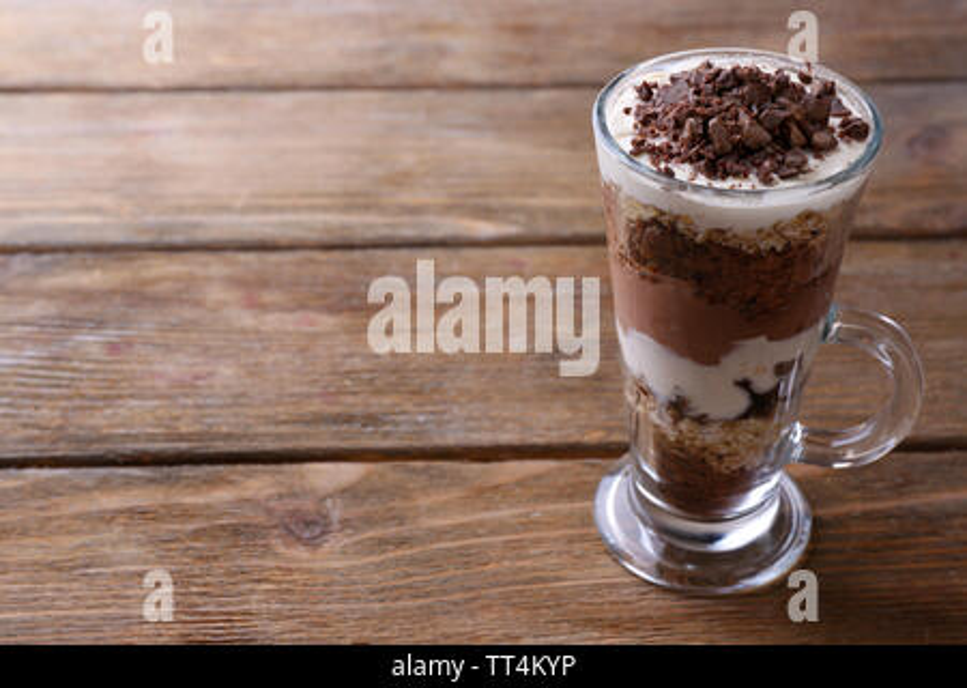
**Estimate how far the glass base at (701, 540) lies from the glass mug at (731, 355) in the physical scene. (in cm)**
Around 7.7cm.

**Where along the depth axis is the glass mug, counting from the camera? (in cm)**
Around 49.0cm.

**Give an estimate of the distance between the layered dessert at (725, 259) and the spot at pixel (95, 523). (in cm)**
Around 21.7cm.

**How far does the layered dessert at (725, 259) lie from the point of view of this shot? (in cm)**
Around 46.7cm.

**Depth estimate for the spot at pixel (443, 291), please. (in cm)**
Around 63.5cm.

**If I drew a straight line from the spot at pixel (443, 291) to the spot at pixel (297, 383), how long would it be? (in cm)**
Around 7.1cm.

